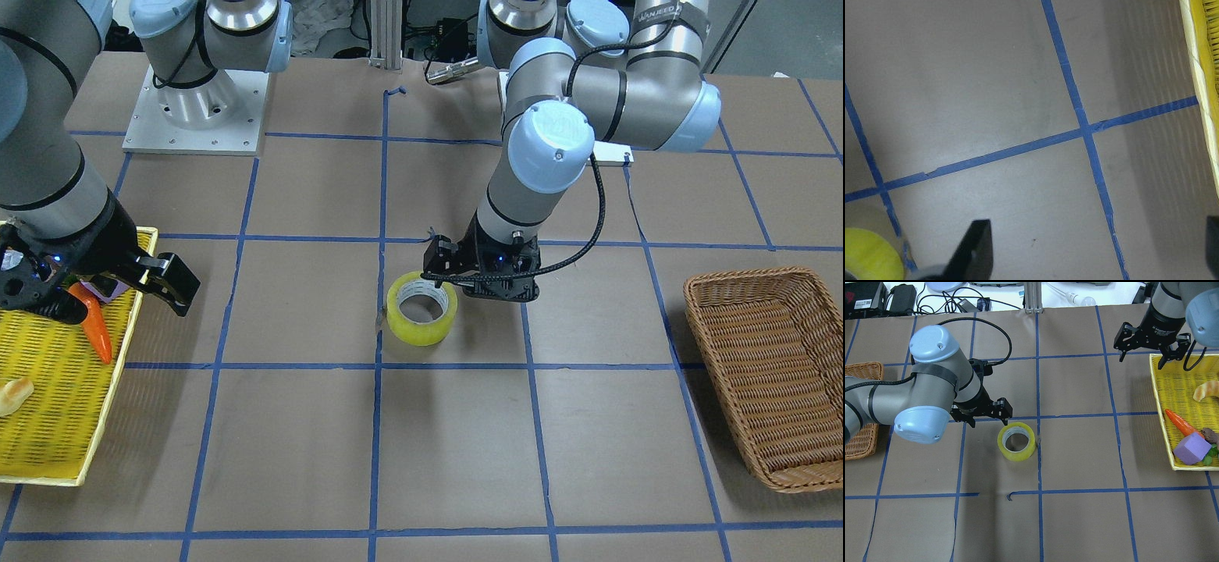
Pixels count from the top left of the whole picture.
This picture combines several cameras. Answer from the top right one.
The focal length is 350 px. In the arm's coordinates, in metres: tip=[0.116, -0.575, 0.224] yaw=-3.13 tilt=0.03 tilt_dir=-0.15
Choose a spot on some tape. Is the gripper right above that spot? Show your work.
Tape: pixel (860, 254)
Spot straight below the gripper: (1089, 132)
Error right in the image ~ -0.249 m
Error up in the image ~ -0.124 m
Image right, in the arm's axes = (cos(yaw), sin(yaw)) = (cos(-3.13), sin(-3.13)) = (-1.000, -0.012)
Image up, in the arm's axes = (-sin(yaw), cos(yaw)) = (0.012, -1.000)
Move = error right * image right + error up * image up = -0.249 * (-1.000, -0.012) + (-0.124) * (0.012, -1.000) = (0.248, 0.127) m
Goal = tip + move = (0.116, -0.575) + (0.248, 0.127) = (0.364, -0.448) m
Length of the move = sqrt(0.248**2 + 0.127**2) = 0.279 m
Lined up (within 0.02 m)? 0.279 >= 0.02, so no
